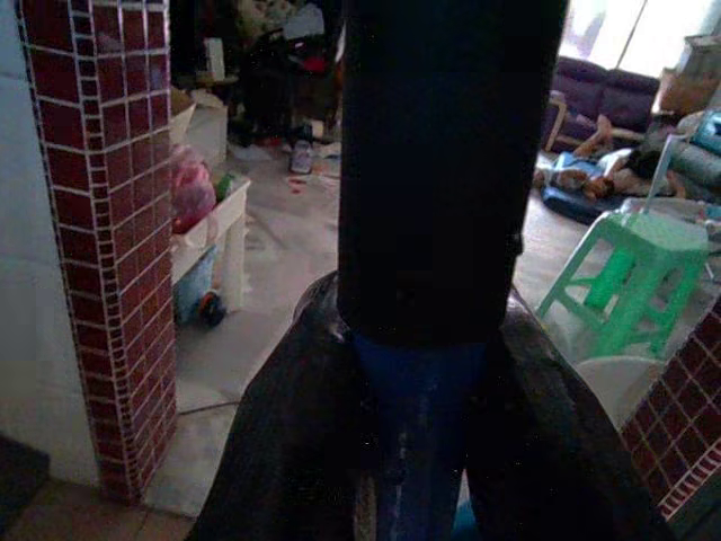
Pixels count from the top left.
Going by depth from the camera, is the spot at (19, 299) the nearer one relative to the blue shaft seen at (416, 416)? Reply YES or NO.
NO

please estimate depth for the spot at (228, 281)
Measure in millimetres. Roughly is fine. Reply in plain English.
The estimated depth of the spot at (228, 281) from the camera is 1280 mm.

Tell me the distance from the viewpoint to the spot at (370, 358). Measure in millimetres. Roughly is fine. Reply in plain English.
From the lens, the spot at (370, 358) is about 67 mm away.

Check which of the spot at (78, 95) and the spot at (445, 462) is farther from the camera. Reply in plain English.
Seen from the camera, of the spot at (78, 95) and the spot at (445, 462) the further one is the spot at (78, 95).

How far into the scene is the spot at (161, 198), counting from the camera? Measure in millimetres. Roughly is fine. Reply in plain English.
As far as I can tell, the spot at (161, 198) is 666 mm from the camera.

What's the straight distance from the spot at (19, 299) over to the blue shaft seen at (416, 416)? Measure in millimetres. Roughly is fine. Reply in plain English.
From the spot at (19, 299) to the blue shaft seen at (416, 416) it is 709 mm.

